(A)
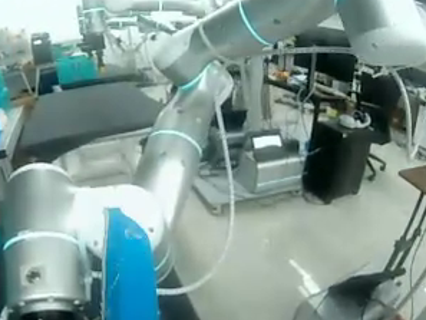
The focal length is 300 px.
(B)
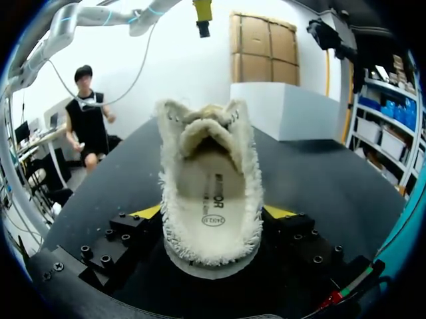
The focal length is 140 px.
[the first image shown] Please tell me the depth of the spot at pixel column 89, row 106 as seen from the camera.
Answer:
Roughly 4.9 ft.
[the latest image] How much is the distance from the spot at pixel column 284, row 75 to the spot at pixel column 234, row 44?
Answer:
Roughly 2.1 ft.
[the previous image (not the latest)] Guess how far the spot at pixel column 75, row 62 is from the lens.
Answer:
Roughly 7.5 ft.
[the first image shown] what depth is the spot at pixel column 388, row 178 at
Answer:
Roughly 8.5 ft.
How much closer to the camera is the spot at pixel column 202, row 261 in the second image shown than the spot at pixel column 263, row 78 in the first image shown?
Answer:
6.5 ft.
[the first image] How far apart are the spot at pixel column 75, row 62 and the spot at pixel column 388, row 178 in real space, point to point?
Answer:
Roughly 9.9 ft.
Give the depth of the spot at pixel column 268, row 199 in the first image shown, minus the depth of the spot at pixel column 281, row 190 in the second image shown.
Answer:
6.4 ft.
